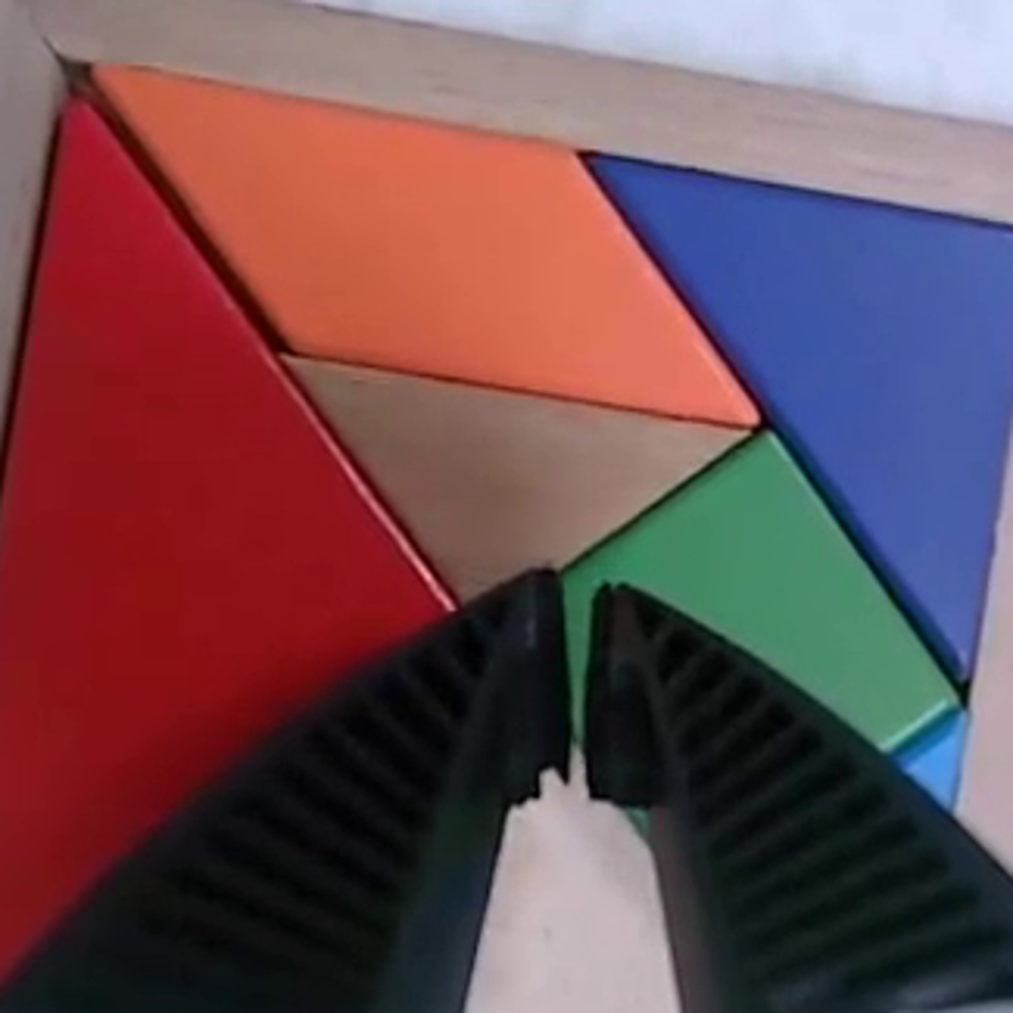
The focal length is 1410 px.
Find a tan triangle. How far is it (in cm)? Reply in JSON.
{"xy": [497, 478], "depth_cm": 14.3}
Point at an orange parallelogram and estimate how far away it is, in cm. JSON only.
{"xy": [419, 241], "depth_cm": 14.3}
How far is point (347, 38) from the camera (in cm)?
14.3
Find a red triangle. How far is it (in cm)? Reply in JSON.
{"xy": [157, 615], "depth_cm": 14.3}
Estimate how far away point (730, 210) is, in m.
0.143
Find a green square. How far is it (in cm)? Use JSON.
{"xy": [780, 603], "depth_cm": 14.3}
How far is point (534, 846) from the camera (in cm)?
14.9
